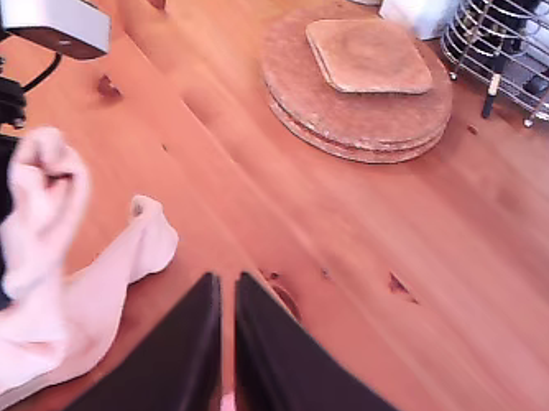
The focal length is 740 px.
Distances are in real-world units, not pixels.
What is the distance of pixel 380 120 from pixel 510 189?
133mm

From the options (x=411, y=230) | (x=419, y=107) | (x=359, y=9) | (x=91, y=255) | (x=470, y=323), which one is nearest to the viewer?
(x=91, y=255)

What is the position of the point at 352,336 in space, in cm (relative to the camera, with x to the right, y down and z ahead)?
(5.4, 9.1, 54.1)

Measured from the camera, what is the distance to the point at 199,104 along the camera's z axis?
0.66m

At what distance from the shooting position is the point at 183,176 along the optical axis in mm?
597

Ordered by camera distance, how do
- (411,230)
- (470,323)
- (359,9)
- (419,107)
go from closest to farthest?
(470,323)
(411,230)
(419,107)
(359,9)

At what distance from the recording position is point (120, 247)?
504 mm

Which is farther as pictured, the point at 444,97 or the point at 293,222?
the point at 444,97

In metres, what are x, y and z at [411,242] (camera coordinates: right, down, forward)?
(0.109, 0.029, 0.612)

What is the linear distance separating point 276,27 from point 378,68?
0.359ft

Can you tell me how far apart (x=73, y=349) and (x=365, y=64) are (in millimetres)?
362

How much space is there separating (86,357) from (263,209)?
19.2 centimetres

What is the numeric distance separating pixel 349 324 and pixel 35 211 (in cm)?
27.1

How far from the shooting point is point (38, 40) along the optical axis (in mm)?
357

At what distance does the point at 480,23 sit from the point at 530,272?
25.0cm

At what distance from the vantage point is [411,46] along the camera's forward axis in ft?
2.30

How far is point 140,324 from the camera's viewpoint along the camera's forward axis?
504mm

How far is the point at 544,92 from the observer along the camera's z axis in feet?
2.38

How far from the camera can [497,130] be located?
73.3cm

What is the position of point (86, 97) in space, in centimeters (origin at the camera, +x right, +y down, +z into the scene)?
(-16.3, -9.3, 62.9)

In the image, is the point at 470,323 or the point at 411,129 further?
the point at 411,129

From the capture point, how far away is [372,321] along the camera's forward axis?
554 mm
